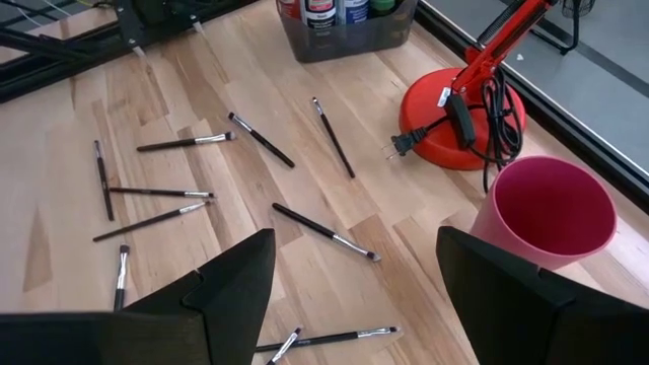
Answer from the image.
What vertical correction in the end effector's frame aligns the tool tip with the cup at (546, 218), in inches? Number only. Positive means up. -3
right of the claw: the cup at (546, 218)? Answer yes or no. Yes
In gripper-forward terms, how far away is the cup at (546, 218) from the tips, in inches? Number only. 6
